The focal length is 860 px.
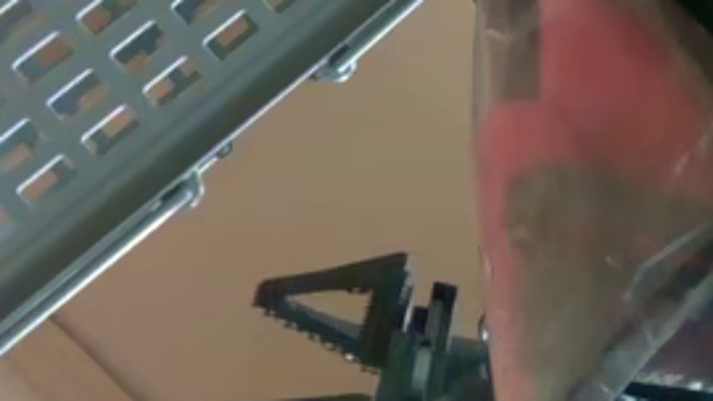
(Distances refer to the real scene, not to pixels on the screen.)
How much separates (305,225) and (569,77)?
0.853m

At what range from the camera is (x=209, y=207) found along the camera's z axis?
91.9 centimetres

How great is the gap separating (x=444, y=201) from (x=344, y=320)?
469 mm

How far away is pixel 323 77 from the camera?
42.7 centimetres

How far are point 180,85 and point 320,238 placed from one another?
0.514 metres

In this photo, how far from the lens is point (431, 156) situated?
928 mm

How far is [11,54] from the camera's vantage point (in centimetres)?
43.2

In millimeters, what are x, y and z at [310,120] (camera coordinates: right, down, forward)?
(-44, -84, 910)

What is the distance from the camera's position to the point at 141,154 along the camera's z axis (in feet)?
1.417

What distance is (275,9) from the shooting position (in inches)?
16.90

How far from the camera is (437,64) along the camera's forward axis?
0.910 metres

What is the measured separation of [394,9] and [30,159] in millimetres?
182

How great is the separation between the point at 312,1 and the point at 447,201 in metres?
0.534

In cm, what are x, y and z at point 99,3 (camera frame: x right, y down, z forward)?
(-11.9, -9.4, 42.9)

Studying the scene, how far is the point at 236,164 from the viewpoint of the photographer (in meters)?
0.914

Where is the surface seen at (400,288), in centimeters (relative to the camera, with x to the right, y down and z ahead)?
(2.5, 4.6, 46.2)

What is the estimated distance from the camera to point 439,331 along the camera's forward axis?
0.423 m
